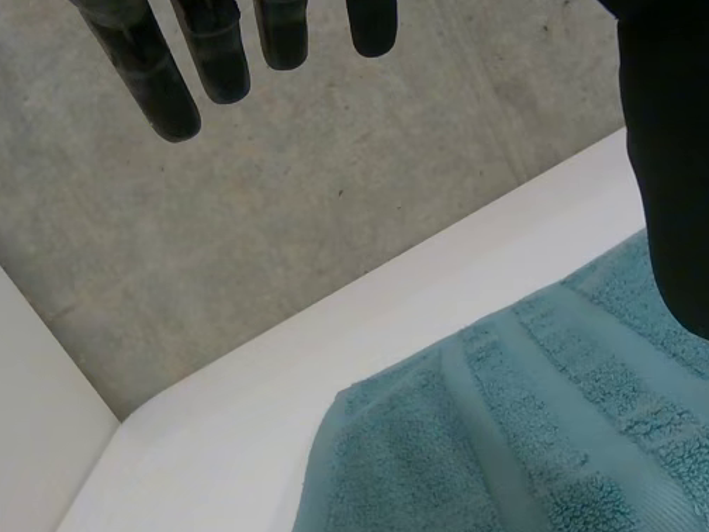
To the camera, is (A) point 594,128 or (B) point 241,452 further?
(A) point 594,128

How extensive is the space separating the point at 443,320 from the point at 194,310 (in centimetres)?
33.8

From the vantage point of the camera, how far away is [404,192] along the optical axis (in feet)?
2.15

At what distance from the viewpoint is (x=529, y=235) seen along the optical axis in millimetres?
503

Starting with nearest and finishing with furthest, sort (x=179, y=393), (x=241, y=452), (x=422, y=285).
(x=241, y=452)
(x=422, y=285)
(x=179, y=393)

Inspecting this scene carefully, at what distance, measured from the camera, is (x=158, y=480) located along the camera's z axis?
443 millimetres

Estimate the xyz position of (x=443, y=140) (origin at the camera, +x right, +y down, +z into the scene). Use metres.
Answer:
(0.106, -0.149, 0.648)

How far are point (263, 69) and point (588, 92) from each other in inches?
15.32

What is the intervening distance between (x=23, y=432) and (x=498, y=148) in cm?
56.9

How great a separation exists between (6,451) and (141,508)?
0.471ft

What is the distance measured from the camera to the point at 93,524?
436mm

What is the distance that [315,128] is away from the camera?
0.63m

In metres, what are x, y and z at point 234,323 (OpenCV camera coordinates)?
(-0.141, 0.067, 0.664)

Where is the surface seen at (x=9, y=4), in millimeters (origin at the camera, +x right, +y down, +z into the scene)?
(-345, -262, 570)

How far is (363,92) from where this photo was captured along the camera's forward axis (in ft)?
2.06

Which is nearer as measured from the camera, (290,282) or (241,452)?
(241,452)

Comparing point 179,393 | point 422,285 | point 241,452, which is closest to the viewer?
point 241,452

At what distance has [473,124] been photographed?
2.127ft

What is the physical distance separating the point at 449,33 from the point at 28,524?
2.033ft

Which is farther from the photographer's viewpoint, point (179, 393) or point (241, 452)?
point (179, 393)

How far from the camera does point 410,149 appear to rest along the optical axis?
0.65 m

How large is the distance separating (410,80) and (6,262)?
1.600ft

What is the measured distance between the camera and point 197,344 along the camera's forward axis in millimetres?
664
